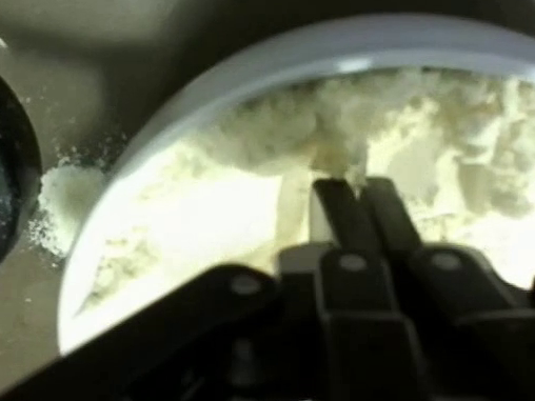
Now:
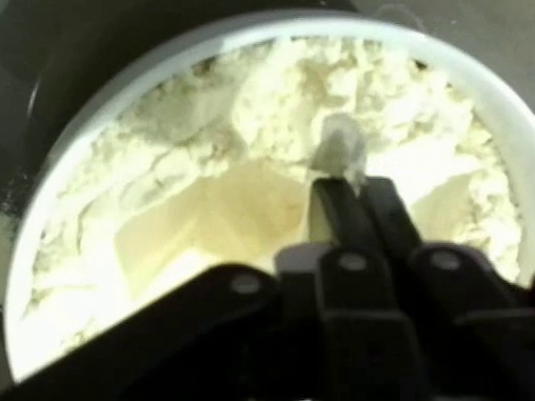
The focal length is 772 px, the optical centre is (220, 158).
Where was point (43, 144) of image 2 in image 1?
[145, 107]
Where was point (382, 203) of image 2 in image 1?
on the gripper
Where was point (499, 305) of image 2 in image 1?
on the gripper
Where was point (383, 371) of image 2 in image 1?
on the gripper
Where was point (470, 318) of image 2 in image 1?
on the gripper
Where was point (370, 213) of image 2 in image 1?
on the gripper
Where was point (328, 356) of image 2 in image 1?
on the gripper
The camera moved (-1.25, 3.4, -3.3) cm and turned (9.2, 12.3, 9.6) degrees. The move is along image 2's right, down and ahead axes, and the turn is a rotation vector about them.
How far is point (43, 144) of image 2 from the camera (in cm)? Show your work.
Same point in image 1: (145, 107)
Lens distortion: small
With the camera's turn undone = (145, 107) rotated by (-9.2, -12.3, -9.6) degrees = (-26, 260)
Shift in y = 260 − 144 = 116 px
Pixels from centre = 260 − 158 = 102 px
Depth = (focal length × move down − pixels from centre × move ahead) ÷ shift = (772 × 3.4 − 102 × (-3.3)) ÷ 116 = (2624.8 − (-336.6)) ÷ 116 = 2961.4 ÷ 116 = 25.5 cm
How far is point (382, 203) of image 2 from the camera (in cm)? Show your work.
Same point in image 1: it moves with the camera, so can't triangulate
Estimated depth ≈ 15.5 cm
